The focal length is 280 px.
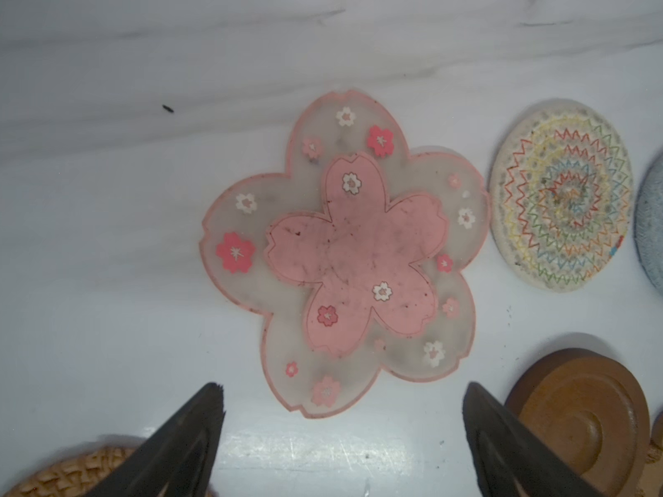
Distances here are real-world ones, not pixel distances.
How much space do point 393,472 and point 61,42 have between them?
0.26 metres

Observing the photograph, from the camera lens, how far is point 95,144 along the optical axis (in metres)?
0.13

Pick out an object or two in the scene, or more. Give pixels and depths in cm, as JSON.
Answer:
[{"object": "pink flower", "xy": [349, 254], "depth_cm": 14.6}]

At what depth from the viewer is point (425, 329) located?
157mm

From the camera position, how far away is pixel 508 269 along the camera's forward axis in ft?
0.54

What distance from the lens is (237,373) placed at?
0.14m

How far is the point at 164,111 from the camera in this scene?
0.13 metres

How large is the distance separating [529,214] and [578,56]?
0.10m

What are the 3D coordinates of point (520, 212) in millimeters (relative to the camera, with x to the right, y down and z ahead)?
(111, -20, 159)

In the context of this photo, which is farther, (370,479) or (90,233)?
(370,479)

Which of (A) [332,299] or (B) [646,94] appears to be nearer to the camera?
(A) [332,299]

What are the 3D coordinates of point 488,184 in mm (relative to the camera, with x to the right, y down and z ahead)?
(91, -35, 157)

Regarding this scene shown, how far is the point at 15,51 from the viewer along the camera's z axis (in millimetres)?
120

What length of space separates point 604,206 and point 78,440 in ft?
1.01

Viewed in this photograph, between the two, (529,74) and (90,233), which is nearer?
(90,233)

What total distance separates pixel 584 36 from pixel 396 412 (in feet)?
0.80

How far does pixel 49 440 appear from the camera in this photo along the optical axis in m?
0.13

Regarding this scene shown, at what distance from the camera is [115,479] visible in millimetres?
62
